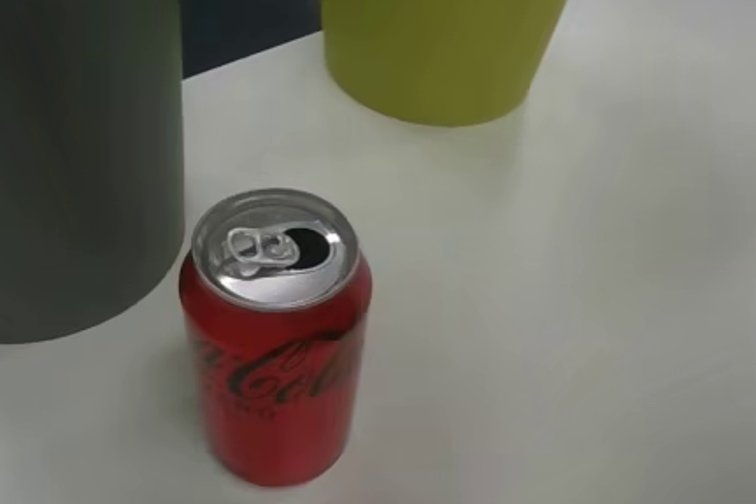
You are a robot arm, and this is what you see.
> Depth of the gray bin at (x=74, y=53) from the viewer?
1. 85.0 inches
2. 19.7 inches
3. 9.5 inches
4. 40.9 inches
3
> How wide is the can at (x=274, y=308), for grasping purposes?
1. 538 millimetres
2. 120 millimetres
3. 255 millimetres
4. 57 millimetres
4
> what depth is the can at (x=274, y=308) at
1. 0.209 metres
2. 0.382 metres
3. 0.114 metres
1
